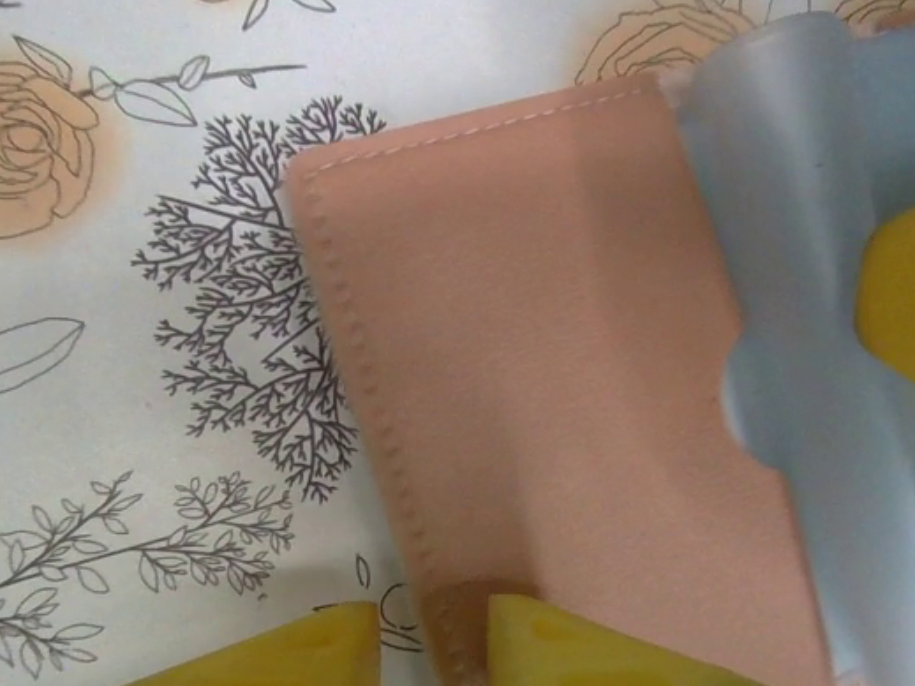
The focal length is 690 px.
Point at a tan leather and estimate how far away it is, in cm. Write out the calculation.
Position in the image: (515, 258)
Edges: (382, 487), (719, 396)
Size in the image = √((719 - 382)² + (487 - 396)²) = 349 px
Actual size ≈ 5.3 cm
Depth = focal length × actual size / size in the image = 690 × 5.3 / 349 = 10.5 cm
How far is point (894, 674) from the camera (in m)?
0.103
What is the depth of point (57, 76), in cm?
10.1
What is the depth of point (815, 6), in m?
0.117
